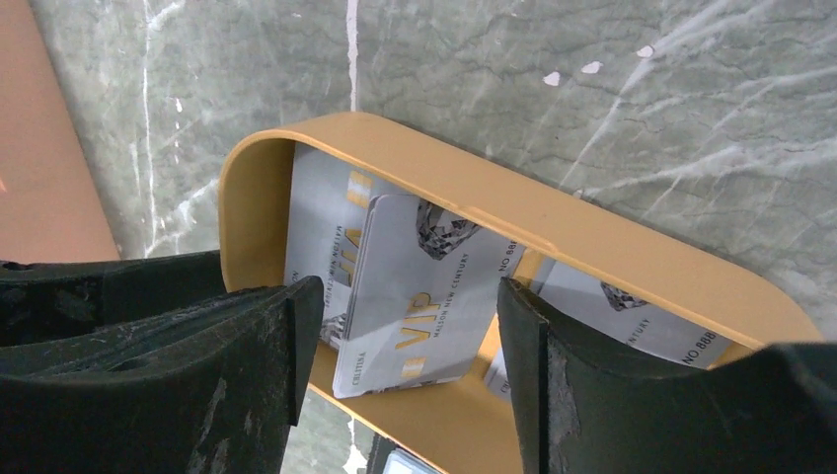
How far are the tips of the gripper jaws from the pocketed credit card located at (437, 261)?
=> 1.6 cm
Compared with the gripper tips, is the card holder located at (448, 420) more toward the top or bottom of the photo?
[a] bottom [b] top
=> [a]
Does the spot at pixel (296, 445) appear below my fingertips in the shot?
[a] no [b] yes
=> [b]
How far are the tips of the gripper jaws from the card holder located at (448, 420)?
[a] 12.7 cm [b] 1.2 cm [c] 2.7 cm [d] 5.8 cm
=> [d]
